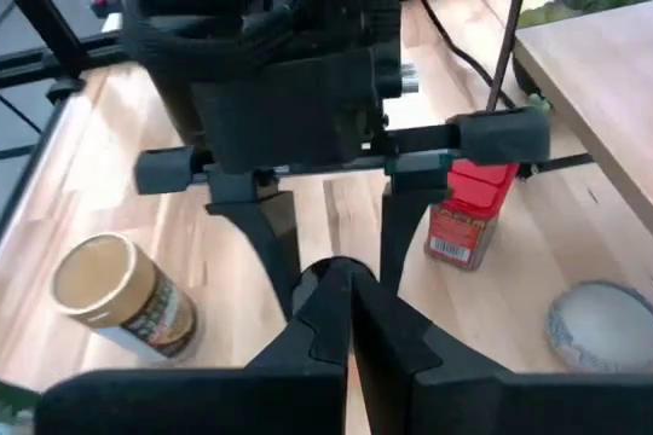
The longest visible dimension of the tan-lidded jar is 0.105m.
